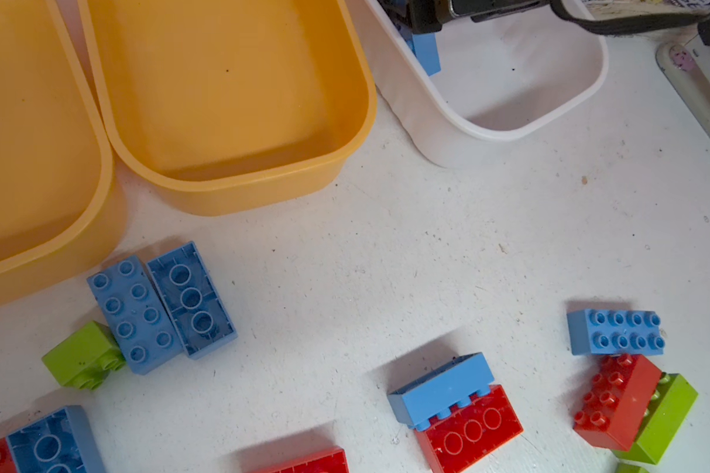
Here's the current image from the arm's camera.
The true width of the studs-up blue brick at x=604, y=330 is 30 millimeters.
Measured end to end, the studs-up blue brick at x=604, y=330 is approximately 69 millimeters.
